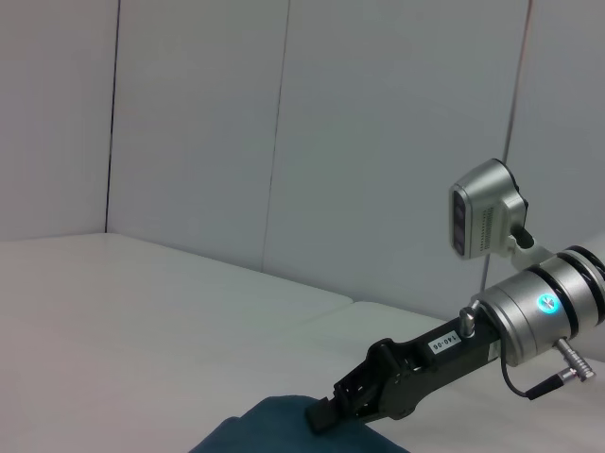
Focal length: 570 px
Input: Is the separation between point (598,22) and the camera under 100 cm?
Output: Yes.
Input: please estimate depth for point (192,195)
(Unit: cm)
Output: 112.7 cm.
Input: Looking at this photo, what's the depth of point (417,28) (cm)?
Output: 87.9 cm.
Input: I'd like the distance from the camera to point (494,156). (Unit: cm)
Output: 84.1 cm.
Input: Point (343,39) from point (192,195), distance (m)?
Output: 0.415 m.
